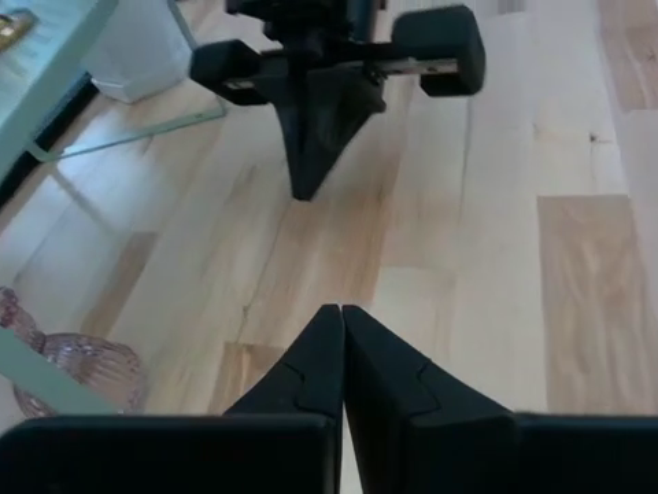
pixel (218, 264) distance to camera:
32 centimetres
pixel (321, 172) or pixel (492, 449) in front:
pixel (492, 449)
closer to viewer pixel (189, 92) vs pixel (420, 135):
pixel (420, 135)
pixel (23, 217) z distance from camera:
43 centimetres
